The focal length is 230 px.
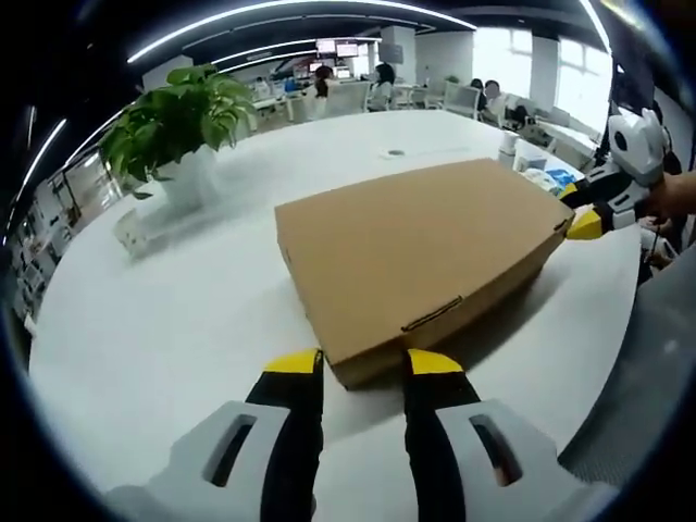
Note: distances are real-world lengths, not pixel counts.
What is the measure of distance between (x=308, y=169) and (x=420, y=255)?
0.409m

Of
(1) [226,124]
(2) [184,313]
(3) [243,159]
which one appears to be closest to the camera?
(2) [184,313]

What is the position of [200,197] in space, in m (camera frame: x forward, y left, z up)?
(0.399, 0.336, 0.117)

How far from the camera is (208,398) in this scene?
150mm

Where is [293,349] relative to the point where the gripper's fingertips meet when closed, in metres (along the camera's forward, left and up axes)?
(0.069, 0.057, -0.039)

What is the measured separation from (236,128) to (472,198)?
47.6 centimetres

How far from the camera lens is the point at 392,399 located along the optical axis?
158mm

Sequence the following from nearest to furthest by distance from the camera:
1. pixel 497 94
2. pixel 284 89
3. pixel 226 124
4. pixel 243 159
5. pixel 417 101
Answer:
1. pixel 226 124
2. pixel 243 159
3. pixel 497 94
4. pixel 417 101
5. pixel 284 89

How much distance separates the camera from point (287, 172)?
0.476 m

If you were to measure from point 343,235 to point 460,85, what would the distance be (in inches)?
124.69

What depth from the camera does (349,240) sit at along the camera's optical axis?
0.526 feet

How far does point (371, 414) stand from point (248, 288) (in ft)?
0.626

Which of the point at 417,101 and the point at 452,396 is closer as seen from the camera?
the point at 452,396

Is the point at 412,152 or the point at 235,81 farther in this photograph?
the point at 412,152

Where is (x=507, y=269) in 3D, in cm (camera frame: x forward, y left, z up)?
(13.3, -10.2, -1.2)

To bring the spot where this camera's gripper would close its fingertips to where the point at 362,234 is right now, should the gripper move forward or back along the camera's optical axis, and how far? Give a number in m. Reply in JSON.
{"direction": "forward", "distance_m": 0.040}

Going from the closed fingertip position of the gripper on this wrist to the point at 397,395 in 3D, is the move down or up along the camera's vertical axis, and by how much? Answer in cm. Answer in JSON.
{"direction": "down", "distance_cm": 6.6}

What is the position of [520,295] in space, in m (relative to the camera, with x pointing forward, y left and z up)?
(0.214, -0.188, -0.050)

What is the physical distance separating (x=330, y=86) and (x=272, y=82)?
4.547 metres

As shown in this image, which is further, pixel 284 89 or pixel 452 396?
pixel 284 89

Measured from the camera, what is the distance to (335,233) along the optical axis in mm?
167

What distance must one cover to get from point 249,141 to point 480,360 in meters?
0.969

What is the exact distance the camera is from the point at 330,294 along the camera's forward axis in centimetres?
13.0

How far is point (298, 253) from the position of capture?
15.5 cm

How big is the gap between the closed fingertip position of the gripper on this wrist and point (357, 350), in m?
0.020

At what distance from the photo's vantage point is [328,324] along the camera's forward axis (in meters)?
0.117

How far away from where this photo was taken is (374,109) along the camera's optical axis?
2.181 metres
